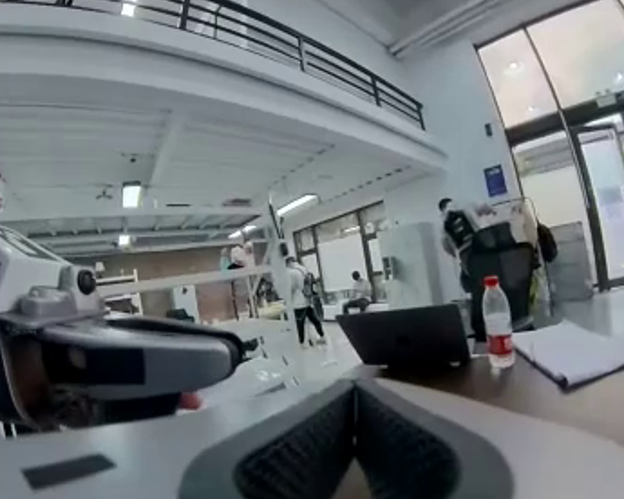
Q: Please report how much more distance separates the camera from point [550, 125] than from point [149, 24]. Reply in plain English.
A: Around 1.33m deeper.
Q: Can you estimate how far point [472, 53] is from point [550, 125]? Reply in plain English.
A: Just about 1.70m.
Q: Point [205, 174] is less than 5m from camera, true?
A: yep
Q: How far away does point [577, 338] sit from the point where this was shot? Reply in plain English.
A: It's 0.48m away.
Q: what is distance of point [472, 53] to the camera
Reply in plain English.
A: 3.24m or so.
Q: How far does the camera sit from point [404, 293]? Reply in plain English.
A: Roughly 4.00m from the viewpoint.
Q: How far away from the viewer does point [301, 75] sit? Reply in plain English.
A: Its depth is about 2.12m.
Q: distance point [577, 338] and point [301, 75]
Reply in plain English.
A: ~2.52m
